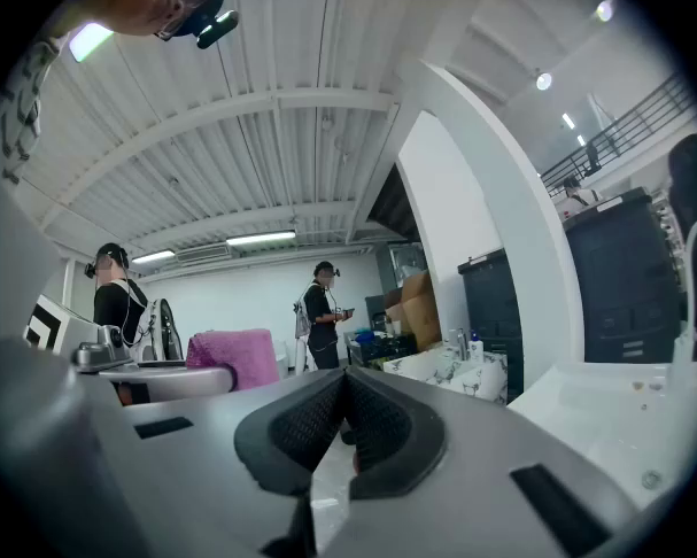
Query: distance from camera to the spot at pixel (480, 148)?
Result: 0.58 m
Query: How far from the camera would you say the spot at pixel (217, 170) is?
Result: 1.57 m
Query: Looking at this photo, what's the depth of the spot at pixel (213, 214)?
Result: 2.28 m
